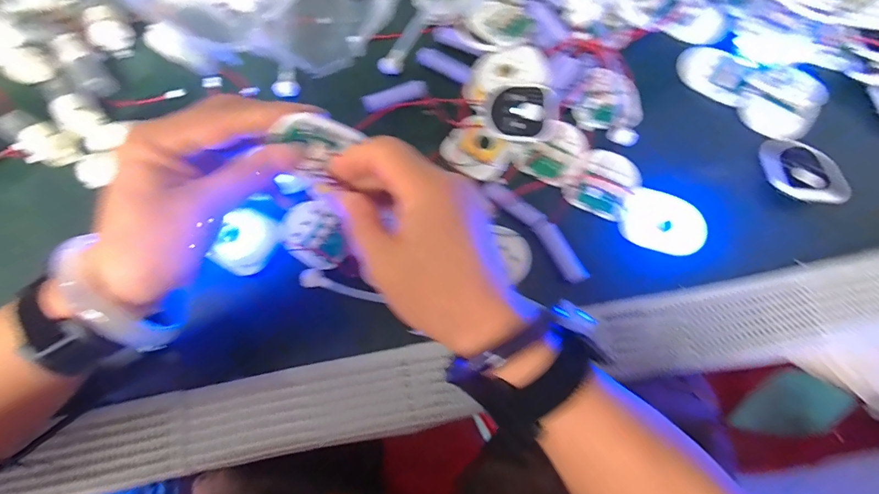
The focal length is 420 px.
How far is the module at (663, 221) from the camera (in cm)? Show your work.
Edge pixels: (619, 211), (707, 236)
True span ≈ 7.3 cm
Span in pixels = sqrt((707 - 619)^2 + (236 - 211)^2) = 91 px
Distance from the camera = focal length * true span / span in pixels = 420 * 7.3 / 91 = 33.7 cm
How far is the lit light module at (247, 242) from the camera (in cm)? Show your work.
Edge pixels: (259, 212), (231, 272)
True span ≈ 5.3 cm
Span in pixels = sqrt((259 - 231)^2 + (272 - 212)^2) = 66 px
Distance from the camera = focal length * true span / span in pixels = 420 * 5.3 / 66 = 33.7 cm
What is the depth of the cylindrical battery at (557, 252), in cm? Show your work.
Edge pixels: (541, 222), (580, 282)
True span ≈ 5.6 cm
Span in pixels = sqrt((580 - 541)^2 + (282 - 222)^2) = 72 px
Distance from the camera = focal length * true span / span in pixels = 420 * 5.6 / 72 = 32.7 cm
